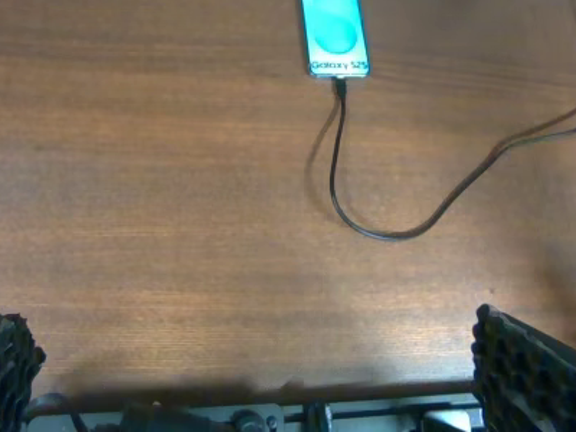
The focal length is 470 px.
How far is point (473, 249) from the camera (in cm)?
48.9
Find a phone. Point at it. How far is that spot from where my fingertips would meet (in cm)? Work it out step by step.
Where the fingertips would meet: pixel (253, 339), depth ≈ 9.5 cm
Phone: pixel (336, 41), depth ≈ 52.6 cm
Forward = object depth − fingertip depth = 52.6 − 9.5 = 43.1 cm
Right of the fingertips ≈ 8.8 cm
Down from the fingertips ≈ -18.3 cm
Total distance = √(forward² + right² + down²) = √(43.1² + 8.8² + (-18.3)²) = 47.6 cm
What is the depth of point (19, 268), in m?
0.41
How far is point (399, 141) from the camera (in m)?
0.51
